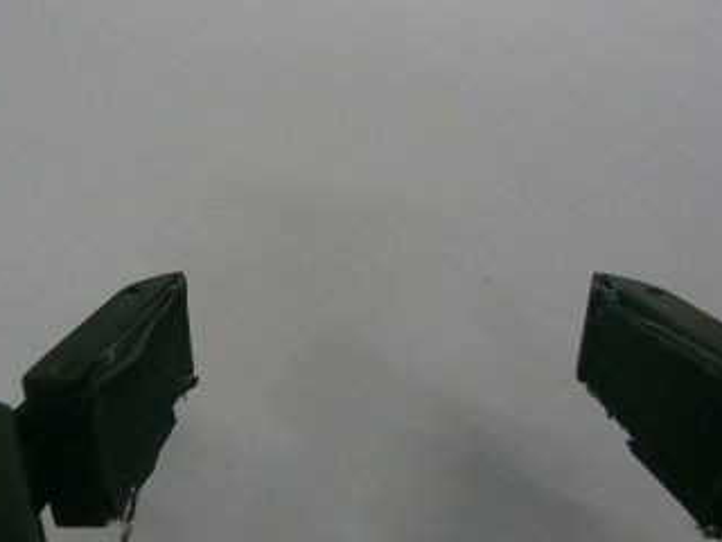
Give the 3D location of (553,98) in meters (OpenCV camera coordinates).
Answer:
(0.079, -0.071, 0.204)

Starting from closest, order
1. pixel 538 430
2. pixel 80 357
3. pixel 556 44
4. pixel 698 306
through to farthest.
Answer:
pixel 80 357
pixel 538 430
pixel 698 306
pixel 556 44

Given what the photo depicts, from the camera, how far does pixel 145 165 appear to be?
169 millimetres

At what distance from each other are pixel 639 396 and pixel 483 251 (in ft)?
0.267

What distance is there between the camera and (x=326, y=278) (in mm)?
148

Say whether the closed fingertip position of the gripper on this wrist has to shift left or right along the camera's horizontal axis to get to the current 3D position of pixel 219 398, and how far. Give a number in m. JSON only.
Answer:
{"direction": "left", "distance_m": 0.041}

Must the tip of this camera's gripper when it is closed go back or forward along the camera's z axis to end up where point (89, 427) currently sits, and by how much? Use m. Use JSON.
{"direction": "back", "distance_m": 0.050}

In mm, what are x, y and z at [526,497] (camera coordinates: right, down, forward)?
(39, 54, 117)

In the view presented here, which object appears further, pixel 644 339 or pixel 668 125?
pixel 668 125

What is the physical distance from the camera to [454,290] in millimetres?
149

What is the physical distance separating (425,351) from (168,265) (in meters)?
0.081

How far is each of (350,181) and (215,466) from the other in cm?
10.0

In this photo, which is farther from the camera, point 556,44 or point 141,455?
point 556,44

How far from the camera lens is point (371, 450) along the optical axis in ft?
0.397

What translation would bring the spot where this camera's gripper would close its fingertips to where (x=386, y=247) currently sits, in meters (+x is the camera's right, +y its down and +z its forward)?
(0.004, -0.014, 0.043)

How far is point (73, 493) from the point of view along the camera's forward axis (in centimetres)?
6.5

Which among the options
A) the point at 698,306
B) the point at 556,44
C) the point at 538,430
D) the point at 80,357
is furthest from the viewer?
the point at 556,44

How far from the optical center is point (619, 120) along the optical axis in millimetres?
198

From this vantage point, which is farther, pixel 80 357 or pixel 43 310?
pixel 43 310

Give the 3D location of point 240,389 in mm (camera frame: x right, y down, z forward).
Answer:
(-32, 31, 127)

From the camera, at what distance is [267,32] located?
22.2cm

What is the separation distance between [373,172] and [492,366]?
3.09 inches

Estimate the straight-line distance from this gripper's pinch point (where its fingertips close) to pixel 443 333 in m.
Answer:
0.035

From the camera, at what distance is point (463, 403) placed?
129 millimetres

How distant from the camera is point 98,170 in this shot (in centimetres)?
16.7

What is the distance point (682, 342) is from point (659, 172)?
0.446 feet
